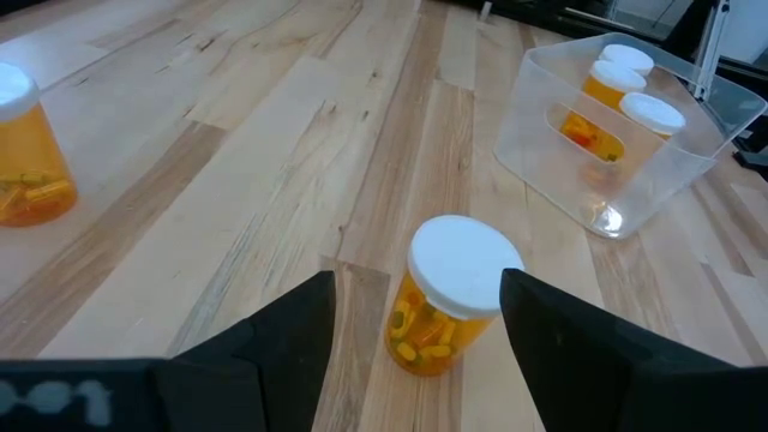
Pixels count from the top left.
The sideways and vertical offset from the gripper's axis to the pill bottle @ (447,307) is 1.2 centimetres right and 2.4 centimetres down.
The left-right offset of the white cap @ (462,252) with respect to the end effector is 2.0 centimetres right.
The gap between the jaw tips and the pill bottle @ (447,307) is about 3.7 centimetres.
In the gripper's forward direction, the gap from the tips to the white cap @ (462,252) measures 4.5 centimetres.
